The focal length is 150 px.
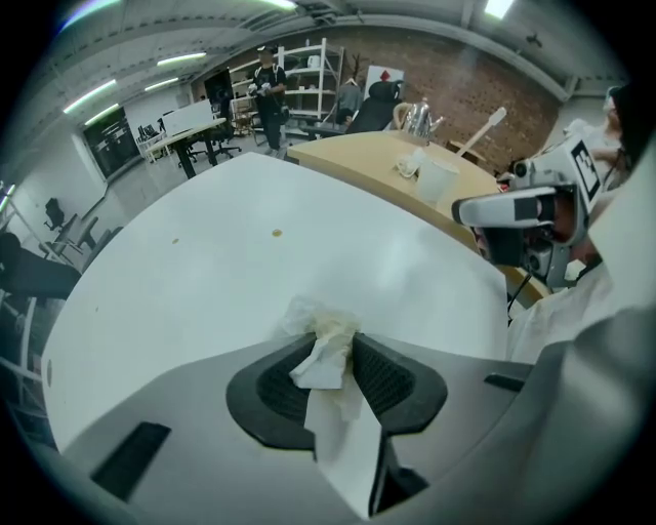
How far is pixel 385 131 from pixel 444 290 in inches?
38.67

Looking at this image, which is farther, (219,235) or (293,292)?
(219,235)

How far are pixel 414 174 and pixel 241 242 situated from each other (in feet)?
1.307

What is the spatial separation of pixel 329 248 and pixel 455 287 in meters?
0.153

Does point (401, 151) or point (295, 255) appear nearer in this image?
point (295, 255)

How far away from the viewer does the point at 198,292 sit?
12.1 cm

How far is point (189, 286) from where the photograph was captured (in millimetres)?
123

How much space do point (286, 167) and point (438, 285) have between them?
32.2 cm

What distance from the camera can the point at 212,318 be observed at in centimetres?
11.1

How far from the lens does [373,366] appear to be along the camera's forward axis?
3.01 inches

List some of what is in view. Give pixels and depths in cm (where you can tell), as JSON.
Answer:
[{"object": "crumpled paper tissue", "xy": [325, 344]}, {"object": "white table", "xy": [205, 267], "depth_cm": 13.7}]

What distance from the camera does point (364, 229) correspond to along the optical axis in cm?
18.9

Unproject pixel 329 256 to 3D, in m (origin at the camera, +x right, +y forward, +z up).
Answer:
(-0.003, 0.160, 0.004)

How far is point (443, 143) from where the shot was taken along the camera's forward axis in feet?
6.593

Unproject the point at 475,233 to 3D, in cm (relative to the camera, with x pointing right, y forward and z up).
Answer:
(17.1, 14.6, 3.3)

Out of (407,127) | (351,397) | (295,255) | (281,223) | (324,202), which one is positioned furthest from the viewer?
(407,127)

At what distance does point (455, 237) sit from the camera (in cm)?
25.7

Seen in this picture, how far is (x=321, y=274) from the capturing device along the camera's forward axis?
0.147m
